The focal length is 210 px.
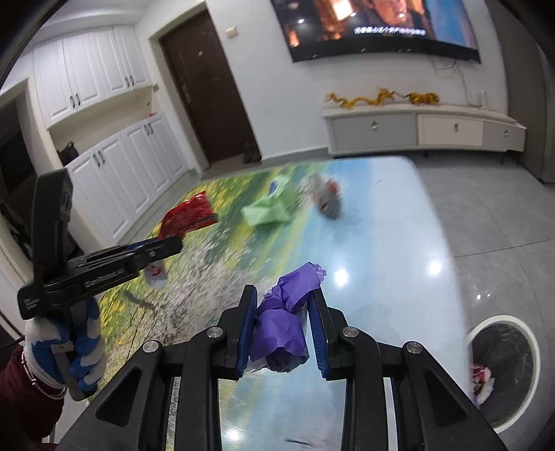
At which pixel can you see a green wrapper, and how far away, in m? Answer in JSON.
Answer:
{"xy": [267, 212], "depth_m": 0.314}

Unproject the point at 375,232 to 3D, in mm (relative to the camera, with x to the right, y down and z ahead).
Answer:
(117, -5, 251)

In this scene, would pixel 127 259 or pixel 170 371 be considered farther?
pixel 127 259

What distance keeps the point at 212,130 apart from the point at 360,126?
1838mm

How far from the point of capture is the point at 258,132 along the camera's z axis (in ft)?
5.371

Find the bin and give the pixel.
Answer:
(503, 375)

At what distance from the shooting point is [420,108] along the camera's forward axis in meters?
0.986

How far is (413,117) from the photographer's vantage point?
102.9 cm

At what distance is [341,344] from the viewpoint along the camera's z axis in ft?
0.249

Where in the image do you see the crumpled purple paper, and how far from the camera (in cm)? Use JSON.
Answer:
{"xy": [288, 312], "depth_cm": 10.8}

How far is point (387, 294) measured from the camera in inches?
7.32

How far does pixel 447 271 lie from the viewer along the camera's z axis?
17.5 cm

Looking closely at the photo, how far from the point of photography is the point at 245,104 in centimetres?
148.1

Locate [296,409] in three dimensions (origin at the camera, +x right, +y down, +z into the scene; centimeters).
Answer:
(1.2, 13.8, 13.0)

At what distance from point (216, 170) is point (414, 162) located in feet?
6.576

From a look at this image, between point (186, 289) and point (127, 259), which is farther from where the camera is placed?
point (186, 289)

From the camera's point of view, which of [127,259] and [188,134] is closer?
[127,259]

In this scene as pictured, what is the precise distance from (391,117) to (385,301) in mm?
1351

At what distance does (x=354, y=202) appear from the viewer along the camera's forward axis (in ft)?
1.016

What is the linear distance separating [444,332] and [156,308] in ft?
1.133
